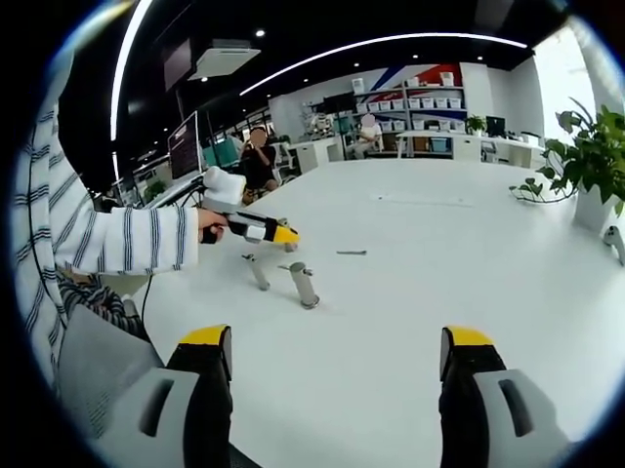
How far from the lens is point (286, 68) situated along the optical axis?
341.5cm

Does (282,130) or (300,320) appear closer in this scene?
(300,320)

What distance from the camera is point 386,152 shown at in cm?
436.1

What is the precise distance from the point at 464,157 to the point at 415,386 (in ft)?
9.720

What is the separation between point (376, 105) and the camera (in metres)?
4.479

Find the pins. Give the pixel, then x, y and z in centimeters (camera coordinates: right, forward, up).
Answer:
(303,285), at (-2.7, 24.8, -5.7)

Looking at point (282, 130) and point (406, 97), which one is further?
point (282, 130)

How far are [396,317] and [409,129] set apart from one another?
5.369 m

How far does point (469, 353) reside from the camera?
0.088m

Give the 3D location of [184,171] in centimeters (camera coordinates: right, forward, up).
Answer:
(-57.5, 66.5, 27.6)

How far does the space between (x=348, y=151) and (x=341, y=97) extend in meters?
1.179

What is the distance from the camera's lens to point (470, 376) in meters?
0.070

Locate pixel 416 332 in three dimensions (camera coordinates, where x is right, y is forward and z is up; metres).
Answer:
(0.101, 0.197, -0.105)

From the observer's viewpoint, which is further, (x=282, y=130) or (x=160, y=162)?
(x=282, y=130)

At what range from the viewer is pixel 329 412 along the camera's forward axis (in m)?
0.140

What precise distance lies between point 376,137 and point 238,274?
4636mm

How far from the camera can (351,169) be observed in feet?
3.033

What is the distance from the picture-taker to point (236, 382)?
17.7 centimetres
